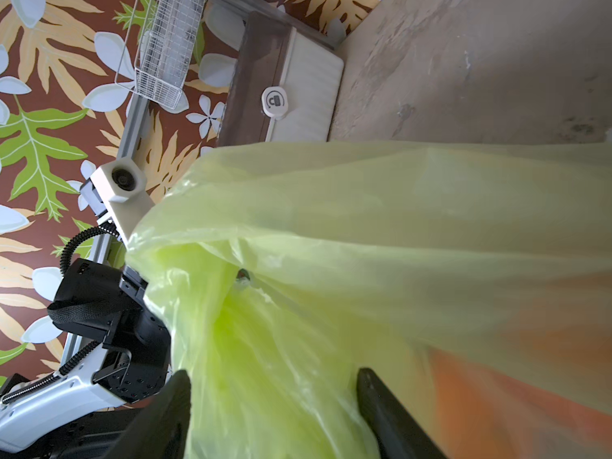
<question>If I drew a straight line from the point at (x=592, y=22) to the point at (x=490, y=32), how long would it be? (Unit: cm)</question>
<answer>roughly 9.2 cm</answer>
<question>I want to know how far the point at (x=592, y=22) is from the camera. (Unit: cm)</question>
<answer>roughly 22.6 cm</answer>
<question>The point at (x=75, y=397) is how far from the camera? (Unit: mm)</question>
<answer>roughly 279 mm</answer>
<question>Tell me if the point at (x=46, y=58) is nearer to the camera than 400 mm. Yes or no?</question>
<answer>no</answer>
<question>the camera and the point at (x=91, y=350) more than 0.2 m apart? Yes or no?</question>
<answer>yes</answer>
